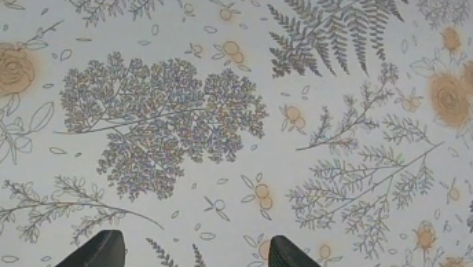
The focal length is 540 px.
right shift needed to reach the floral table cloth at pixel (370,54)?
Yes.

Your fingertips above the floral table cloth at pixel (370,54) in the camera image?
No.

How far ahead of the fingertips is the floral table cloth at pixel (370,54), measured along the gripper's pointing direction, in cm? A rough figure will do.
25 centimetres ahead.

